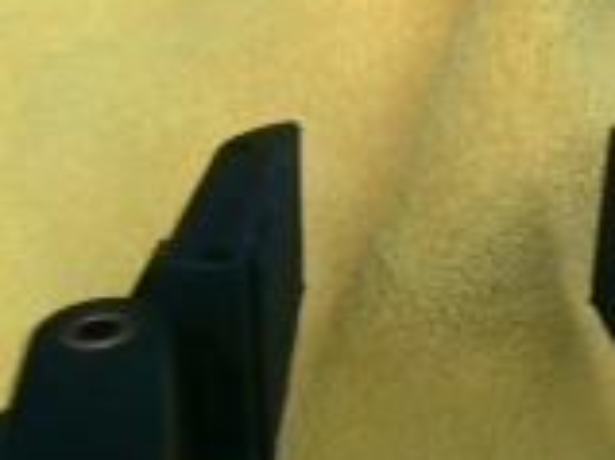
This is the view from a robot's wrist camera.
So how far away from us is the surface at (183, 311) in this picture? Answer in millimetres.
76 millimetres.
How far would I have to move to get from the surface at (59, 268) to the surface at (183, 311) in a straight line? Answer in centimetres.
5.9 centimetres.
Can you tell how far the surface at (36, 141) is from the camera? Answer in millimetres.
147 millimetres.
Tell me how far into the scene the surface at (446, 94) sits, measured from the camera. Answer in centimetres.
12.1 centimetres.
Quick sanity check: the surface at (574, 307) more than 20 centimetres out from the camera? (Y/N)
N.
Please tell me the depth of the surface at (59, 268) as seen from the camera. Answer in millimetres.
129 millimetres.
